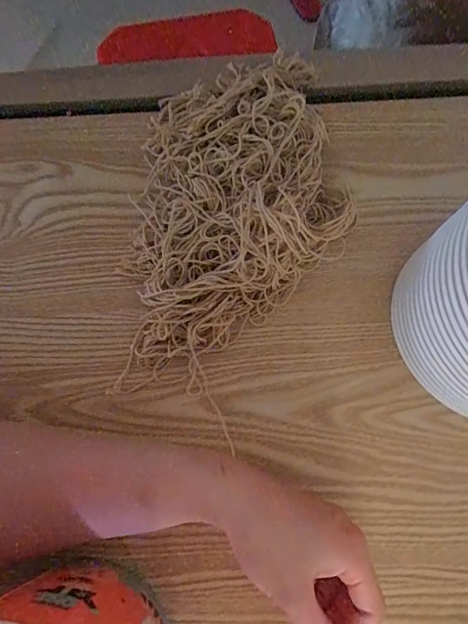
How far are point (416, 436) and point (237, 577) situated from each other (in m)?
0.165

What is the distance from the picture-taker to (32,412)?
0.309 metres

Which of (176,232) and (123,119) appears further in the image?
(123,119)

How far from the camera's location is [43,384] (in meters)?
0.318

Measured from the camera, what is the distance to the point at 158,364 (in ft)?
1.029

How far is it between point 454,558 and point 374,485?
0.070m

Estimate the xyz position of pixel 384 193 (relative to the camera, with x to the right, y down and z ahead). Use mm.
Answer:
(133, -104, 351)

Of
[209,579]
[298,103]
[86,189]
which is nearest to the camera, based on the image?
[209,579]

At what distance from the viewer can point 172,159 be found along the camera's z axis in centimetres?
33.3

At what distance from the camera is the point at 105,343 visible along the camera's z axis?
0.325 m

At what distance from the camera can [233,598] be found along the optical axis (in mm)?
279

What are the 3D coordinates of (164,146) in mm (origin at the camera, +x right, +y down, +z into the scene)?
(-58, -140, 336)

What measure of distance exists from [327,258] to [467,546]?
0.231 metres

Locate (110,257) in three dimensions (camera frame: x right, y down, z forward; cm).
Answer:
(-10.5, -4.6, 34.0)

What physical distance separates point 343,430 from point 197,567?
0.142 m

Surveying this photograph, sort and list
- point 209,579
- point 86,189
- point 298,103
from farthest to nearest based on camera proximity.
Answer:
1. point 86,189
2. point 298,103
3. point 209,579

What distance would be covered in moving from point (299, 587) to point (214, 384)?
0.141 meters

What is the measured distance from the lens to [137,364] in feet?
1.030

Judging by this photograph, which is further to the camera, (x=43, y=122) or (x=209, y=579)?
(x=43, y=122)

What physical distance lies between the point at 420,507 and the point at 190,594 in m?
0.174

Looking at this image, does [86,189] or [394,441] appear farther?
[86,189]

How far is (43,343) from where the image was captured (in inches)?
12.92

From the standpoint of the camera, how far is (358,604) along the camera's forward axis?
0.759ft
